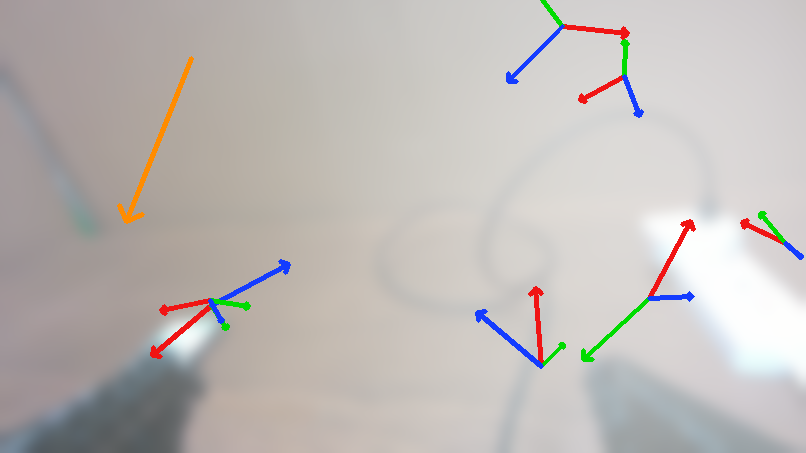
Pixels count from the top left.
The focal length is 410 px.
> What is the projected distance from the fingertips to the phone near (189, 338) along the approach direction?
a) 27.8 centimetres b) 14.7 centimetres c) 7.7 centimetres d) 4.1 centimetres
a
